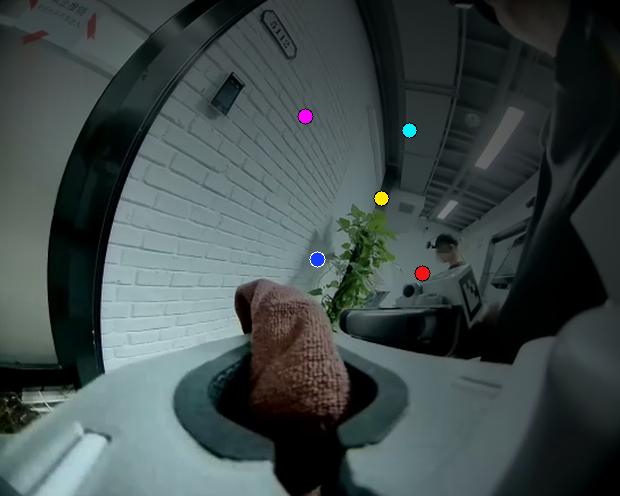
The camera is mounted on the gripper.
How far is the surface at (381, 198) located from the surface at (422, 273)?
242 centimetres
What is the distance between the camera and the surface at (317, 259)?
163 centimetres
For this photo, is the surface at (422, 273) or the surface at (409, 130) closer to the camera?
the surface at (409, 130)
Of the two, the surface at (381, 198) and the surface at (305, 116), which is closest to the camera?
the surface at (305, 116)
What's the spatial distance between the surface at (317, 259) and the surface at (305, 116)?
117 centimetres
